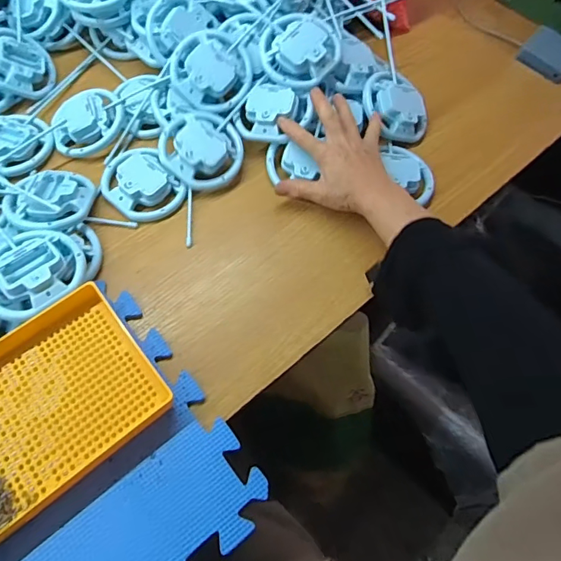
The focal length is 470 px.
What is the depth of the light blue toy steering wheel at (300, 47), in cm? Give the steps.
Edges: (260, 52), (341, 52)
Actual size ≈ 10.5 cm
Size in the image = 341 - 260 = 81 px
Depth = focal length * actual size / size in the image = 470 * 10.5 / 81 = 60.9 cm
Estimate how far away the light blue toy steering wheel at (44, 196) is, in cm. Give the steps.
Edges: (3, 199), (95, 199)
Actual size ≈ 10.7 cm
Size in the image = 95 - 3 = 92 px
Depth = focal length * actual size / size in the image = 470 * 10.7 / 92 = 54.7 cm
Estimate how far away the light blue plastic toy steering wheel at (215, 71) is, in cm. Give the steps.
Edges: (168, 71), (252, 71)
Actual size ≈ 10.8 cm
Size in the image = 252 - 168 = 84 px
Depth = focal length * actual size / size in the image = 470 * 10.8 / 84 = 60.4 cm
